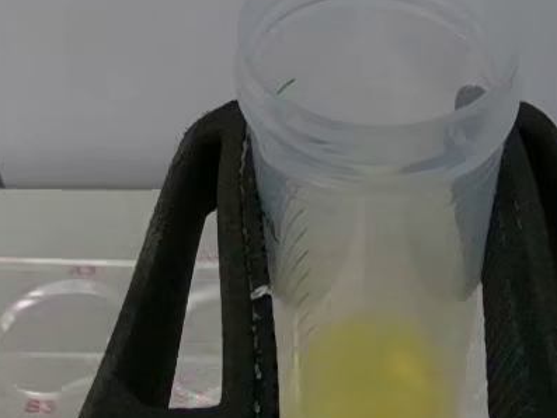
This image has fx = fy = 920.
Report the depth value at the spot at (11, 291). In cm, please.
30.1 cm.
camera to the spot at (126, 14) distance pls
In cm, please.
29.5 cm.
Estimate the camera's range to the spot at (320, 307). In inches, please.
4.6 in.
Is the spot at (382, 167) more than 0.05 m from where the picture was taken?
Yes.
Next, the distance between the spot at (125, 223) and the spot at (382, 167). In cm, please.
22.9 cm.
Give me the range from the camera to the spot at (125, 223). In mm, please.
322 mm.
